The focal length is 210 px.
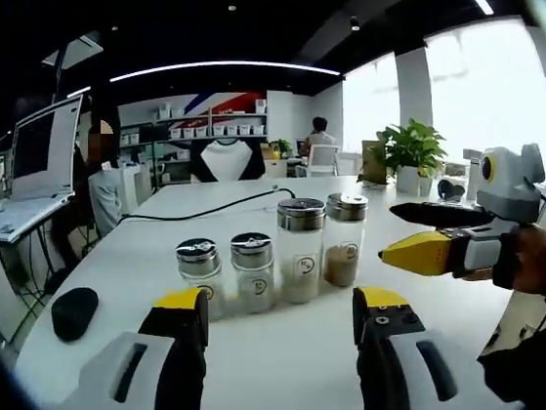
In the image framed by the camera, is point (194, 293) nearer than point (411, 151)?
Yes

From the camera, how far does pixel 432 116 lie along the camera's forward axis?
6.139 ft

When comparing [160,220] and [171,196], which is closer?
[160,220]

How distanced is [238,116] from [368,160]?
442.6cm

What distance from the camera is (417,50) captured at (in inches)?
66.59

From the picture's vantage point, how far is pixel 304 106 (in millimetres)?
5097

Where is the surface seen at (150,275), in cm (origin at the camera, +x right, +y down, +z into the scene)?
(-19.6, 11.3, 27.3)

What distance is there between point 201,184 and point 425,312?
3.489 ft

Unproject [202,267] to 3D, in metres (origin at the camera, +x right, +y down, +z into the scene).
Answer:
(-0.068, 0.061, 0.185)

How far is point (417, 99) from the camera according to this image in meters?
2.025

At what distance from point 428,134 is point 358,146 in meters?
3.197

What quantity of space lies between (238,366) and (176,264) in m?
0.221

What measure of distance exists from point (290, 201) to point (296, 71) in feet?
17.007

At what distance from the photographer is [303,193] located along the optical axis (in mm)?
818

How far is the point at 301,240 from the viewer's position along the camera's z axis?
212 millimetres

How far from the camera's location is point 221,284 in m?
0.205

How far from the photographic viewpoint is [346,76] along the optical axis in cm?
360.0

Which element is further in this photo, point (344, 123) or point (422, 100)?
point (344, 123)

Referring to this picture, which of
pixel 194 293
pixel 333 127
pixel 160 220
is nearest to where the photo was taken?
pixel 194 293

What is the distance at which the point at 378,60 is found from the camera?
2.538 meters

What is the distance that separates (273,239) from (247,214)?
0.184 m

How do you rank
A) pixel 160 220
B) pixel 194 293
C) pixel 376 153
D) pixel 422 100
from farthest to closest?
1. pixel 422 100
2. pixel 376 153
3. pixel 160 220
4. pixel 194 293

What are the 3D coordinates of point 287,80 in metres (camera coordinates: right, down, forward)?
(0.361, -3.322, 4.767)
